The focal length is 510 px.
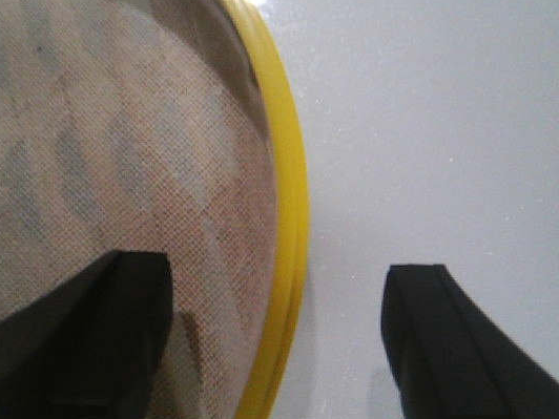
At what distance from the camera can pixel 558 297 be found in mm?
174

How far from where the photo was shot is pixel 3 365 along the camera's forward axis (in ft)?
0.234

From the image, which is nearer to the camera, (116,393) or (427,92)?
(116,393)

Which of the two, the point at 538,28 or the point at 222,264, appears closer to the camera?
the point at 222,264

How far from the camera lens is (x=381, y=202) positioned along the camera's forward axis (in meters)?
0.179

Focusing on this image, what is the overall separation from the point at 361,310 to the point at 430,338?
3.37 inches

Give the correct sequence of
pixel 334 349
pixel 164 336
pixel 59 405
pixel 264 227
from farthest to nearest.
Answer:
pixel 334 349 → pixel 264 227 → pixel 164 336 → pixel 59 405

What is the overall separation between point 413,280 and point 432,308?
10 millimetres

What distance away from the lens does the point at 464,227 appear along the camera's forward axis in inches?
6.99

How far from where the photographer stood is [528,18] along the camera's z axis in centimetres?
18.7

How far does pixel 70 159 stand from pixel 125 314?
0.255 ft

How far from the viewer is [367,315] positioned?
17.4 cm

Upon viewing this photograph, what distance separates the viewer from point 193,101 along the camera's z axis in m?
0.152

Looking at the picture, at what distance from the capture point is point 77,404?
0.075 meters

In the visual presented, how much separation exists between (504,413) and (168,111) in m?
0.117

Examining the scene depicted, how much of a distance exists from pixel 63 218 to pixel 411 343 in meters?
0.107

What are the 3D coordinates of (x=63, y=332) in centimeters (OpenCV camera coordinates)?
(-3.4, 1.9, 8.3)

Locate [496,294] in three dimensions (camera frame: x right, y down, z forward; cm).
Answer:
(7.2, 2.8, 17.5)

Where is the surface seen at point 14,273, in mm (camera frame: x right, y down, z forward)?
(-76, 18, 151)

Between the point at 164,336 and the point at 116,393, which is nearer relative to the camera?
the point at 116,393

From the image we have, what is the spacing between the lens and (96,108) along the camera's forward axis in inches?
6.10

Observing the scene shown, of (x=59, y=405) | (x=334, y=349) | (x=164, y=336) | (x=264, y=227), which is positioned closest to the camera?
(x=59, y=405)

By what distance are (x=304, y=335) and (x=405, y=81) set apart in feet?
0.315
